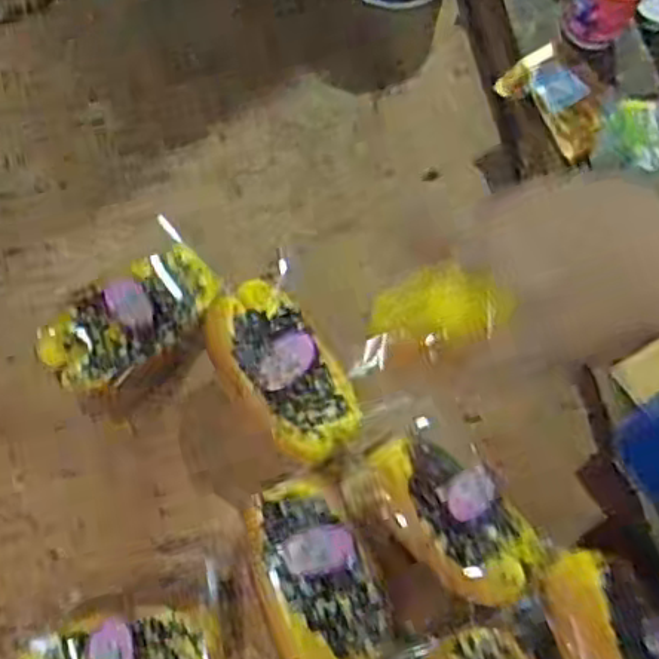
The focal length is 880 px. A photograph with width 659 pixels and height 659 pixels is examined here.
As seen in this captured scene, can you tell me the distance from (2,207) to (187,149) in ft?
0.483

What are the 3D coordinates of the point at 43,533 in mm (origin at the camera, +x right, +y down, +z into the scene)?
(-180, 127, 555)

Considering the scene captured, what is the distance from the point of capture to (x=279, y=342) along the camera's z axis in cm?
54.5

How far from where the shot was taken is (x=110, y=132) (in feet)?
2.193

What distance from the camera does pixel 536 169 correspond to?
0.664 m

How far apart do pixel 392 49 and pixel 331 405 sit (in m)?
0.332

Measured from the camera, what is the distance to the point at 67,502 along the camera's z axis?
0.563 metres

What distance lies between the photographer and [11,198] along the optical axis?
0.642 metres

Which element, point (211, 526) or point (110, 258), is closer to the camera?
point (211, 526)

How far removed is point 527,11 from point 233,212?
287 mm

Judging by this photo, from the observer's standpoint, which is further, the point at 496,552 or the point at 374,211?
the point at 374,211

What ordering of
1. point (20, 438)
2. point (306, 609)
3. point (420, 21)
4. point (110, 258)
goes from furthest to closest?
point (420, 21) > point (110, 258) > point (20, 438) > point (306, 609)

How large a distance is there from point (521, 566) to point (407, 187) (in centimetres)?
29.0

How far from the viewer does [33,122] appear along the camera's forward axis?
26.18 inches

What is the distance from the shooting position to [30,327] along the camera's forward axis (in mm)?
606

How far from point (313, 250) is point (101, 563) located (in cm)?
25.8

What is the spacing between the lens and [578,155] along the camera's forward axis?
0.639 m

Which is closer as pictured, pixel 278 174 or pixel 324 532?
pixel 324 532

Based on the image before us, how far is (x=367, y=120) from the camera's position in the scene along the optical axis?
27.48 inches

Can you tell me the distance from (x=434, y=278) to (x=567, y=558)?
19.1 centimetres

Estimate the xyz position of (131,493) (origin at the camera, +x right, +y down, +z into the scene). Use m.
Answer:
(-0.128, 0.105, 0.571)

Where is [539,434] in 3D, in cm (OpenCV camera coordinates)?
(14.5, 7.1, 62.8)

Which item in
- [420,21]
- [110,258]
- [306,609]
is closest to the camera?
[306,609]
